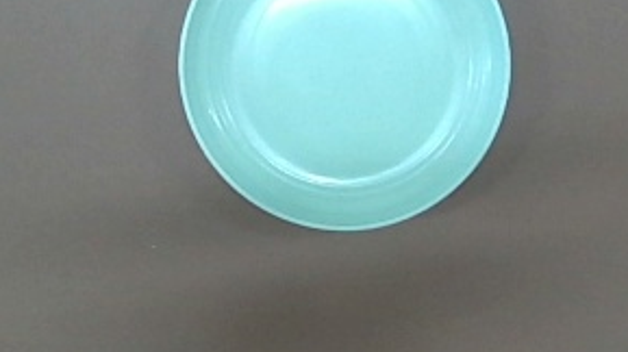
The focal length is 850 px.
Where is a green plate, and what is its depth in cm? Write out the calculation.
Location: (346, 61)
Edges: (181, 65), (509, 65)
Span in the image = 509 − 181 = 328 px
Actual span ≈ 19.5 cm
Distance = focal length × actual span / span in the image = 850 × 19.5 / 328 = 50.5 cm
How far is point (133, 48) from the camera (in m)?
0.52
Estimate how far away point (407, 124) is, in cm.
52.2
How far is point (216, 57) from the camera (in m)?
0.51
